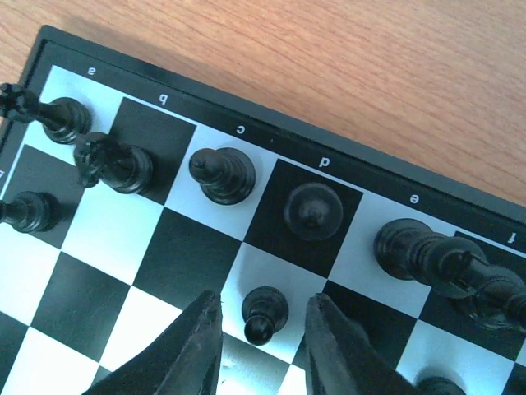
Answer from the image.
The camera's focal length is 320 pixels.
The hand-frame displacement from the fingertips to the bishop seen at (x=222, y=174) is 1.2 cm left, 3.8 cm up and 1.0 cm forward.
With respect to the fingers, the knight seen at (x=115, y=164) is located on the left.
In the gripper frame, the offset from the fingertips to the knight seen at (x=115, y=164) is 4.8 cm left, 3.5 cm up and 2.3 cm forward.
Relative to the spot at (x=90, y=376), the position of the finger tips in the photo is higher.
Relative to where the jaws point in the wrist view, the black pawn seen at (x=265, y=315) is 0.5 cm down.
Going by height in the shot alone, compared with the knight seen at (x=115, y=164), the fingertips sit lower.
